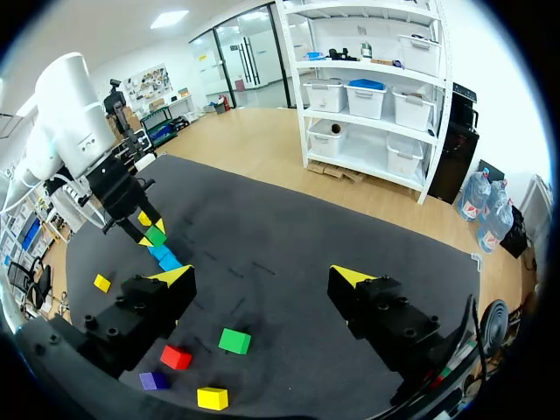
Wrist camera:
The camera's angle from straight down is 44°.
